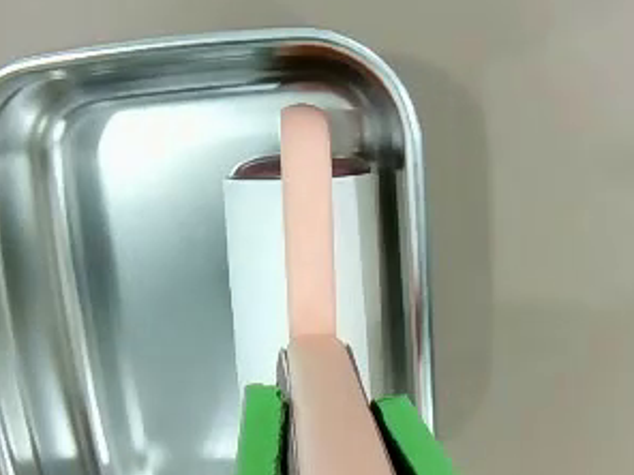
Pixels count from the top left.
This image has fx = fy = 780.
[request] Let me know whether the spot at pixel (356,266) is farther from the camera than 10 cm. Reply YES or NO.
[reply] YES
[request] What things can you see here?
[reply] A metal tray, a white cylinder-like object, a long peach-coloured strip, green gripper tips and a beige-grey surface.
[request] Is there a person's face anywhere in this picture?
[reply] No, there isn't.
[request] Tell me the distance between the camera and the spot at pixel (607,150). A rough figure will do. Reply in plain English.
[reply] Roughly 24 cm.
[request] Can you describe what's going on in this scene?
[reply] A shiny metal tray with rounded corners sits on a plain beige-grey surface. Inside it lies a white, roughly cylindrical object with a dark reddish opening at its far end. A long peach-coloured strip extends over it from the bottom of the view, between two bright green pieces.
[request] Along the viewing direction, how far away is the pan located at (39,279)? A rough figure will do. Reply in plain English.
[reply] I'd estimate 24 cm.
